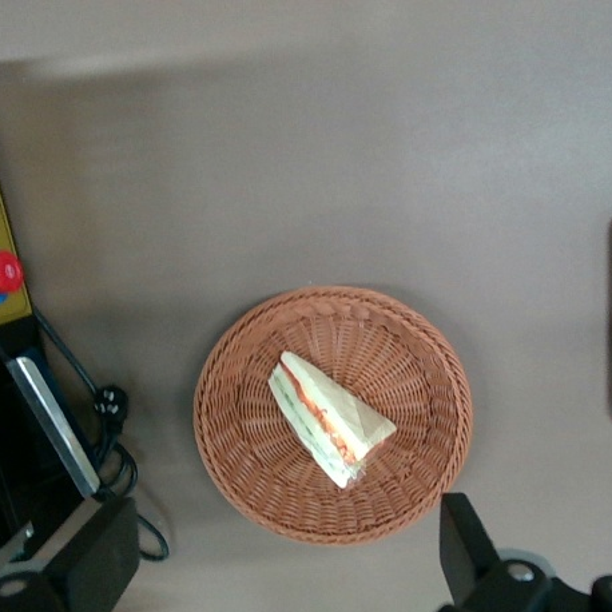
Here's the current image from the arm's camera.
Could you check which is nearer to the camera, the sandwich or the basket?
[1] the basket [2] the sandwich
2
Tell me the width of the basket in the real world.
[1] 56.2 centimeters [2] 108.5 centimeters [3] 15.1 centimeters [4] 29.1 centimeters
4
How wide is the sandwich, so I know how far to open the claw?
[1] 4.4 centimeters [2] 7.3 centimeters
2
